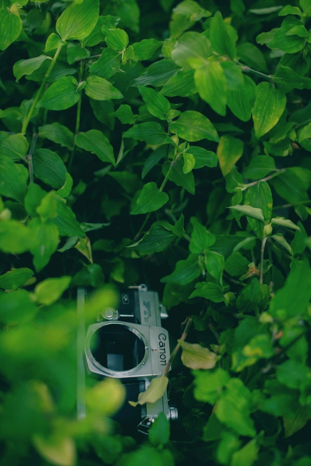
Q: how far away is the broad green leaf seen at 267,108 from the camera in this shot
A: 56.5 centimetres
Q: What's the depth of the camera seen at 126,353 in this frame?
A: 59.2 centimetres
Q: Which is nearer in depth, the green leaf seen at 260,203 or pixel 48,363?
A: pixel 48,363
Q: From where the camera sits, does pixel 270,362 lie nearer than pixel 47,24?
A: yes
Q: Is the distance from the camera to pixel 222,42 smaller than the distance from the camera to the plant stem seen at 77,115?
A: yes
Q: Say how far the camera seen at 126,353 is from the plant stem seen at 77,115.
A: 25.1 centimetres
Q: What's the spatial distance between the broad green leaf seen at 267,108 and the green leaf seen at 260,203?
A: 9.3 centimetres
